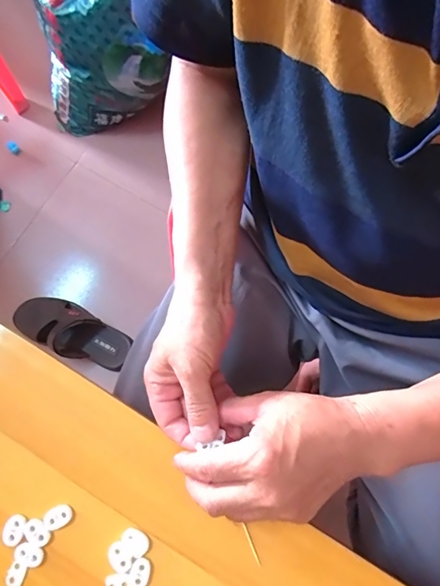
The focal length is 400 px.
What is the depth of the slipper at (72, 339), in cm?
82.6
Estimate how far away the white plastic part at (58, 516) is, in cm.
32.8
